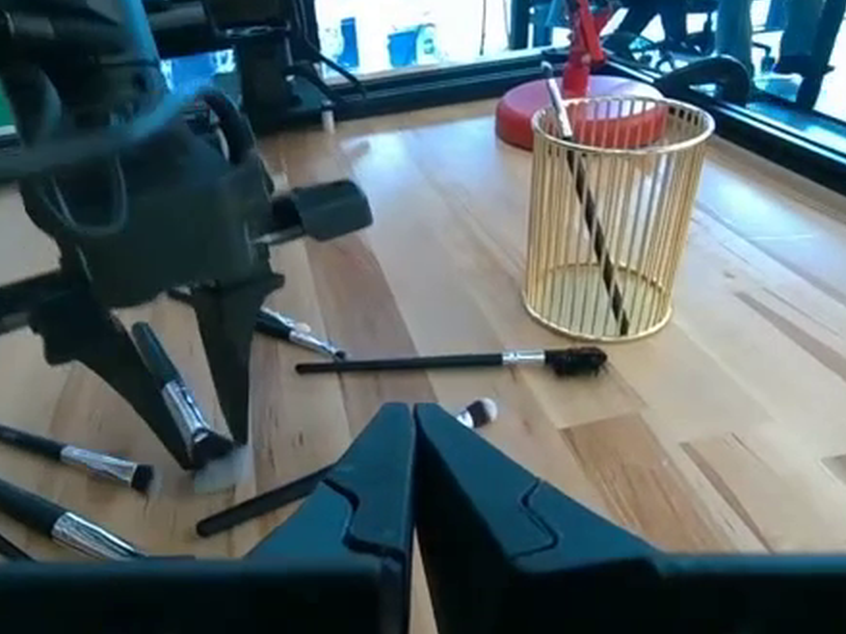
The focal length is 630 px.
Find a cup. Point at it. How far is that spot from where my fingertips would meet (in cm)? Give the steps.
Where the fingertips would meet: pixel (424, 426), depth ≈ 10.9 cm
Cup: pixel (619, 214), depth ≈ 28.5 cm
Ahead = object depth - fingertip depth = 28.5 - 10.9 = 17.6 cm
Right of the fingertips ≈ 10.7 cm
Down from the fingertips ≈ -6.7 cm
Distance = sqrt(ahead^2 + right^2 + down^2) = sqrt(17.6^2 + 10.7^2 + (-6.7)^2) = 21.7 cm
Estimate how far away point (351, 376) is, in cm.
31.1
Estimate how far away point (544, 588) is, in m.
0.052
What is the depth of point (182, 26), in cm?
57.4
